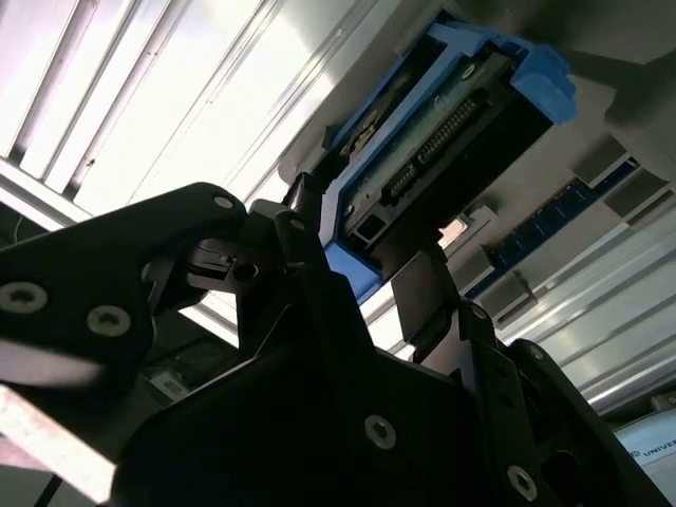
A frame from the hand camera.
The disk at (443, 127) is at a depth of 11.8 centimeters.
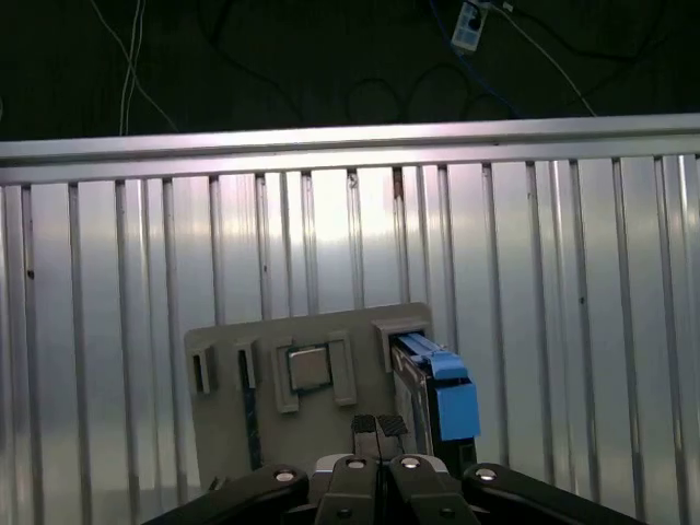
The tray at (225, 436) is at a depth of 36.0 centimeters.
